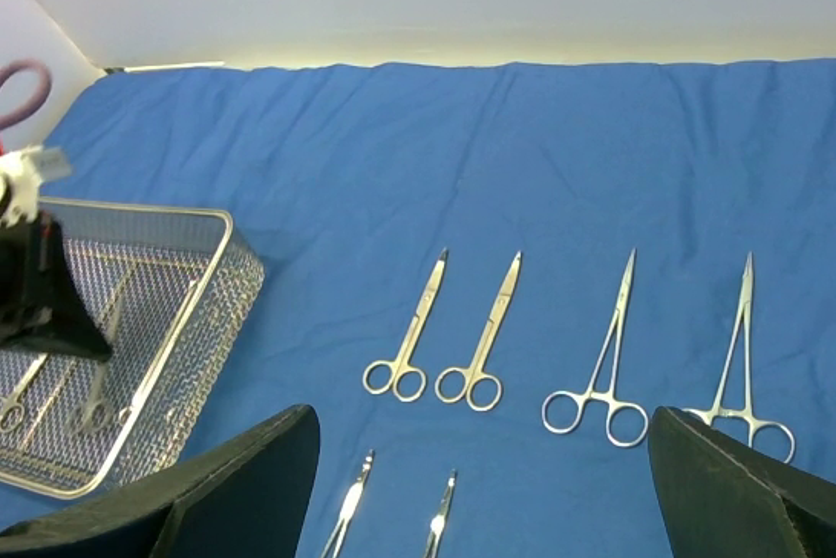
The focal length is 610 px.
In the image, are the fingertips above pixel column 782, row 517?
yes
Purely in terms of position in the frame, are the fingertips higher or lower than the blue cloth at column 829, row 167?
lower
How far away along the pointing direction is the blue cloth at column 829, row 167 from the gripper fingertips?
around 0.307 m
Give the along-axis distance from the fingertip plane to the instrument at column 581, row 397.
around 0.154 m
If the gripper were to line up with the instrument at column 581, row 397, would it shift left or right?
right
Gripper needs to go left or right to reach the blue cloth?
right
